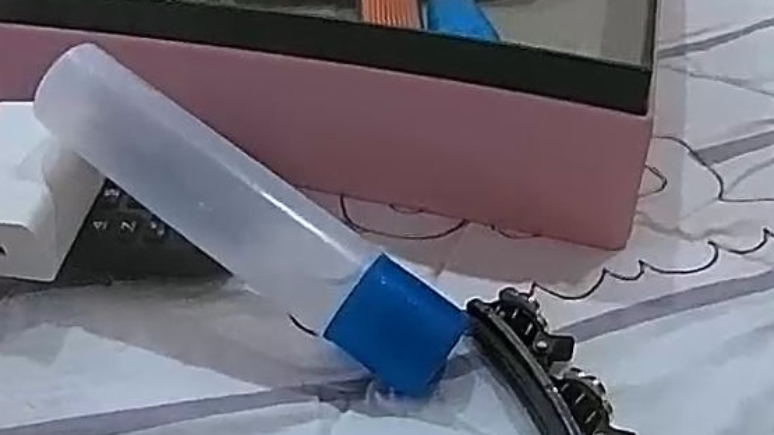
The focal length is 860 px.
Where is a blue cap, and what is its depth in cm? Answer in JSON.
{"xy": [396, 326], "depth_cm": 19.6}
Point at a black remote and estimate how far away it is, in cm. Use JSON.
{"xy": [130, 244], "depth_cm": 23.4}
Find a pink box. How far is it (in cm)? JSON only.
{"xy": [255, 105], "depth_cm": 25.2}
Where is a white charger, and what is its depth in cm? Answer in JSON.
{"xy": [4, 216], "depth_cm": 21.2}
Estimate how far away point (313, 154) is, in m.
0.255
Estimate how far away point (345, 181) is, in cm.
25.7
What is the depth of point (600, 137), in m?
0.218
